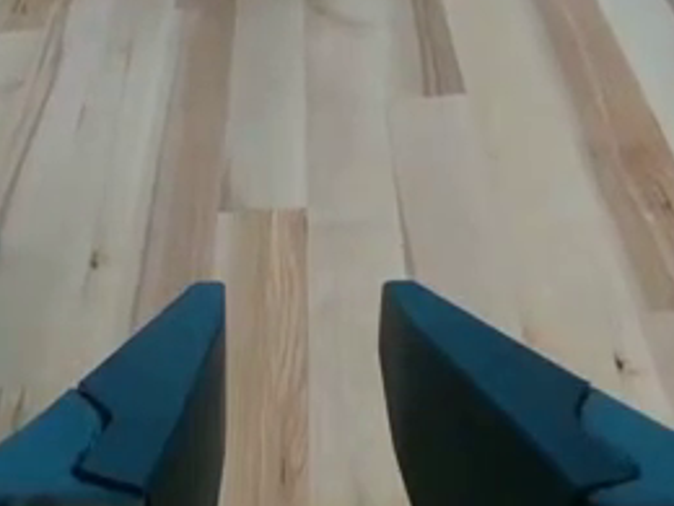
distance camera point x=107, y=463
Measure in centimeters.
6.2 cm
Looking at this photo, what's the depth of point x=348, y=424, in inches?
13.1 in
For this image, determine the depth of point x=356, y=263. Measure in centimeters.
38.7 cm
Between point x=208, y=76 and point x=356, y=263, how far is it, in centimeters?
17.3 cm
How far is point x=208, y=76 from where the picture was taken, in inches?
19.3 in
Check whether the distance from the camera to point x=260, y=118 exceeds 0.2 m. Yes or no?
Yes
